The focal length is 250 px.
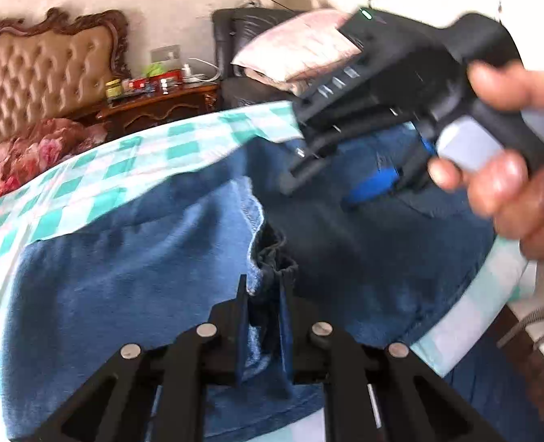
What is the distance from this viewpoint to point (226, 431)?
0.335ft

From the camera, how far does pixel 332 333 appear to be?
0.251 ft

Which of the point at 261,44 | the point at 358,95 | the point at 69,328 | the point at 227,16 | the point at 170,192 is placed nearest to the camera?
the point at 358,95

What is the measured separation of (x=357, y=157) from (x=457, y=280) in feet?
0.601

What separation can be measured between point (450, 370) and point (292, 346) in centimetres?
14.9

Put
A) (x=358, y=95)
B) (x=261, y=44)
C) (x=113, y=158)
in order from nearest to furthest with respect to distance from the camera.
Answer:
1. (x=358, y=95)
2. (x=113, y=158)
3. (x=261, y=44)

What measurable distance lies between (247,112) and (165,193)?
356 millimetres

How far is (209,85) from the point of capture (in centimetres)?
101.3

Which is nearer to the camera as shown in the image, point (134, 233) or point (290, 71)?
point (134, 233)

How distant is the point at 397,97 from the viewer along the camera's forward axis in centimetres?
10.5

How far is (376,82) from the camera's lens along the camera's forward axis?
0.098 m

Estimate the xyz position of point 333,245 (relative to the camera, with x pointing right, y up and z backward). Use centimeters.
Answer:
(5.0, -2.0, -20.0)

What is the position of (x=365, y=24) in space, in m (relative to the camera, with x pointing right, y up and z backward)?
(0.062, 0.127, -0.116)

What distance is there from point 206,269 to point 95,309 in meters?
0.103

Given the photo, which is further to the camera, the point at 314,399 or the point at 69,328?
the point at 69,328

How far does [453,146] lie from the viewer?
9.6 centimetres

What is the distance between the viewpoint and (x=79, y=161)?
1.347ft

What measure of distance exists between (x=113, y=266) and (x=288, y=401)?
0.179 meters

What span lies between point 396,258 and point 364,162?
0.447ft

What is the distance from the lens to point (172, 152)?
37.9 cm

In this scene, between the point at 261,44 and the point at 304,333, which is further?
the point at 261,44

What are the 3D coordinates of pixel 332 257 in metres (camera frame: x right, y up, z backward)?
(0.047, -0.028, -0.191)

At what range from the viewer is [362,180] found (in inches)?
10.19
